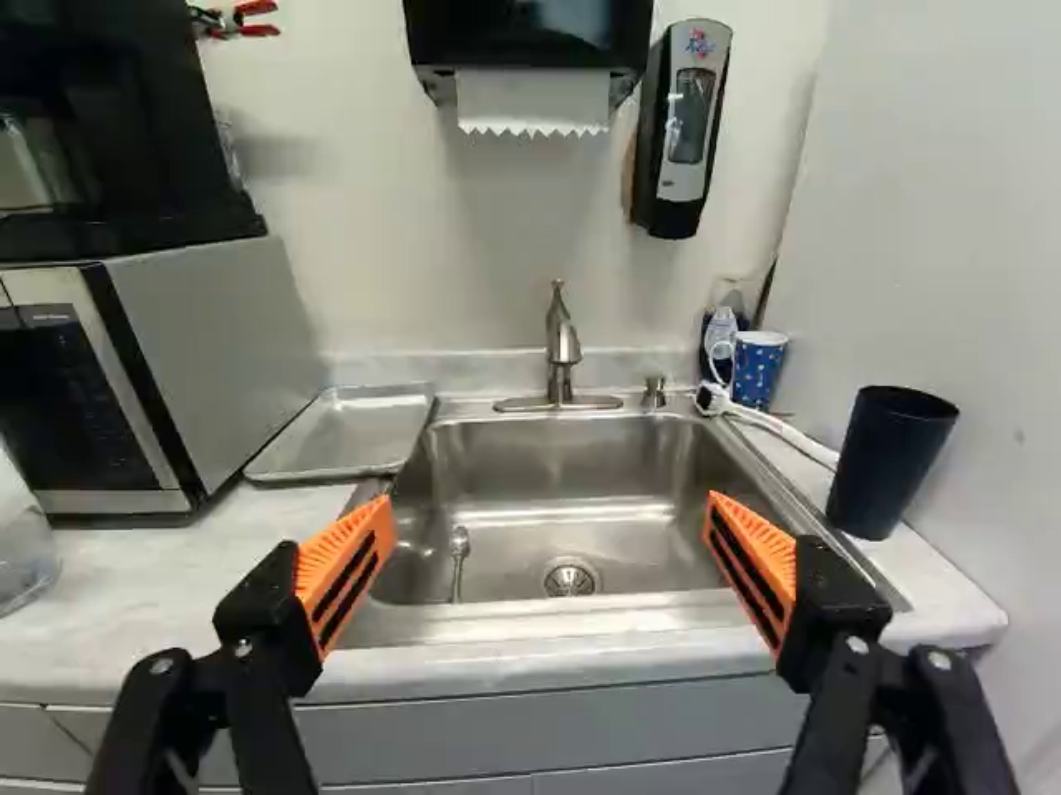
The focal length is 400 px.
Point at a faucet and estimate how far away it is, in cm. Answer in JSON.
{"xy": [561, 396], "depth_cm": 78.2}
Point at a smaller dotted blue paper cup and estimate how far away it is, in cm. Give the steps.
Position in the image: (760, 348)
Opposite edges: (734, 361), (777, 373)
Apparent span = √((777 - 734)² + (373 - 361)²) = 45 px
Physical span ≈ 7.8 cm
Depth = focal length × physical span / apparent span = 400 × 7.8 / 45 = 69.3 cm
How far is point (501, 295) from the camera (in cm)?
81.3
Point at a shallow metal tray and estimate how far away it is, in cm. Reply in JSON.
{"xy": [358, 431], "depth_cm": 71.7}
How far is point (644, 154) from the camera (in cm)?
67.0
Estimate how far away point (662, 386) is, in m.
0.80
